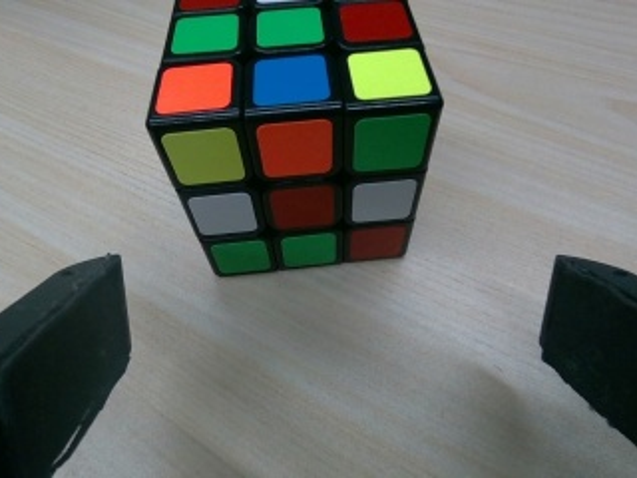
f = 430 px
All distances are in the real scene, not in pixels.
Q1. Distance of point (146, 259) relative to point (130, 447)? Round it.
A1. About 5 cm.

Q2. Checking: how far is point (522, 299) from my camera right now? Round it.
A2. About 12 cm.

Q3. What's the distance to point (100, 114) from the camera position? Round it.
A3. About 17 cm.

